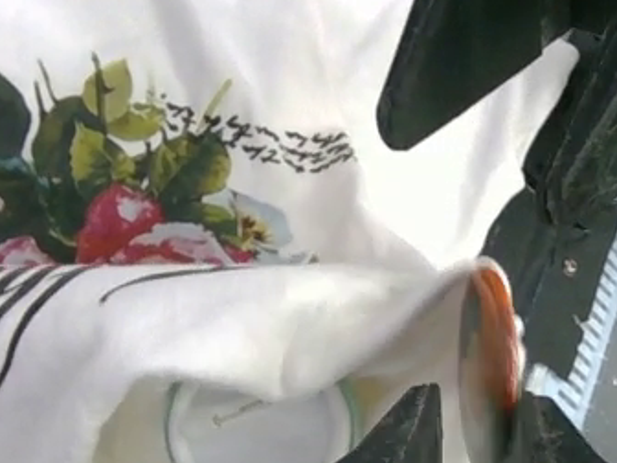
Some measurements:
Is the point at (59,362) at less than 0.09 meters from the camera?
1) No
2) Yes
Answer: 1
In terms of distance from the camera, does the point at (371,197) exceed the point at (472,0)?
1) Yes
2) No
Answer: 1
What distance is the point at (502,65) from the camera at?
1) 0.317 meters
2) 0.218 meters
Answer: 2
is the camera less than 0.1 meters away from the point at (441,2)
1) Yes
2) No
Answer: 2
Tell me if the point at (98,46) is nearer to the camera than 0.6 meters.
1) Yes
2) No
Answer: 1
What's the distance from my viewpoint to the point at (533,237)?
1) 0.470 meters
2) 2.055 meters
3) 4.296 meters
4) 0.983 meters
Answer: 1
